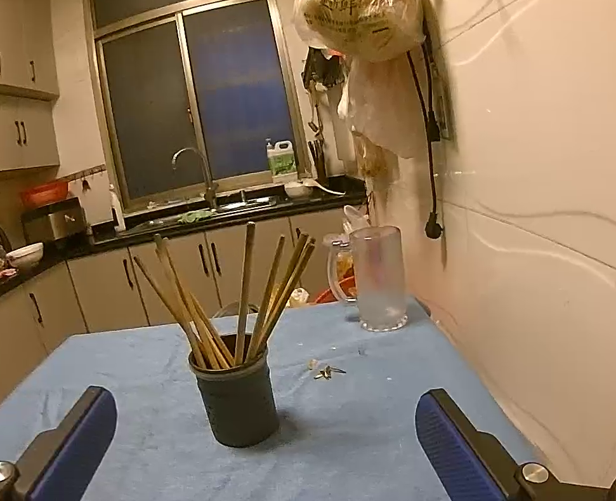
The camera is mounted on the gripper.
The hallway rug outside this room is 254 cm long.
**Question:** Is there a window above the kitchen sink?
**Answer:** Yes, there is a window above the sink.

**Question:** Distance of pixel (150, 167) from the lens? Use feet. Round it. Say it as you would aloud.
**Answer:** Seven feet

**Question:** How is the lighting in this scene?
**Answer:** Warm and rather dim indoor light.

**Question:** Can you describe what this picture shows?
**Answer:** A kitchen seen from a gripper's camera, with a dark cup of wooden sticks and a clear mug on a table covered in blue cloth.

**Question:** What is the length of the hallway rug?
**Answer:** 254 cm.

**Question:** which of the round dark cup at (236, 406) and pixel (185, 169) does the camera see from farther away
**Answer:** Pixel (185, 169)

